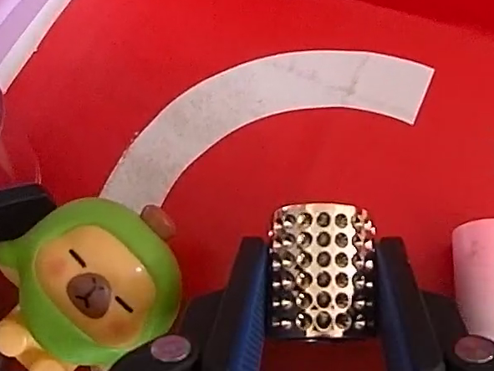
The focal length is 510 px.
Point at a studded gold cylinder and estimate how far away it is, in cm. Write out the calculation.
Location: (319, 243)
Edge pixels: (321, 203), (321, 338)
Size in the image = 338 − 203 = 135 px
Real size ≈ 2.9 cm
Distance = focal length × real size ÷ size in the image = 510 × 2.9 ÷ 135 = 11.0 cm
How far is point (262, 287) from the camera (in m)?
0.102
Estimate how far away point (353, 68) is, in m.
0.151
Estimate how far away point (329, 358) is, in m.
0.115
